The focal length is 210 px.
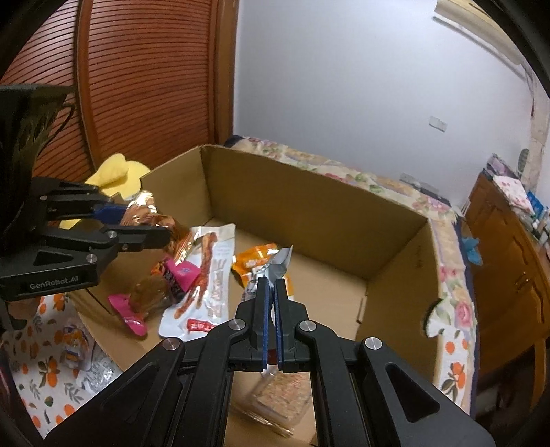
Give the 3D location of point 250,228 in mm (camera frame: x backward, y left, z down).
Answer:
(-314, 29, 0)

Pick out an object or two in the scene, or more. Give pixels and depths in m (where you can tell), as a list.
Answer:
- foil (151, 220)
- red strip (210, 285): 0.227 m

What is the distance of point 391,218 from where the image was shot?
0.666ft

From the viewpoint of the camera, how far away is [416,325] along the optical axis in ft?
0.394

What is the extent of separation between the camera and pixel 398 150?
153.4 cm

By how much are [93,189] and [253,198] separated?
0.644 ft

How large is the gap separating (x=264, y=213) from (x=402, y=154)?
1844mm

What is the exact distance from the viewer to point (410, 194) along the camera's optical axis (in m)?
1.015

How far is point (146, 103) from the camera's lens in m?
0.659

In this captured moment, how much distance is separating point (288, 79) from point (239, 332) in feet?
6.737

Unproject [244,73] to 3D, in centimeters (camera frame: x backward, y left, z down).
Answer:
(-168.0, 24.8, -153.1)

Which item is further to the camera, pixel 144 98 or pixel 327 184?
pixel 144 98

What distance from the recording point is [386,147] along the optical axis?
1.577m

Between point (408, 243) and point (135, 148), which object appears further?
point (135, 148)

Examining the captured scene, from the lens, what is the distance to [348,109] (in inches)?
60.36

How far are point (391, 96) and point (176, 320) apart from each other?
6.371ft

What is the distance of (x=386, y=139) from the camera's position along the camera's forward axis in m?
1.533

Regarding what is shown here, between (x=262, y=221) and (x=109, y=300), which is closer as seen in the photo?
(x=109, y=300)
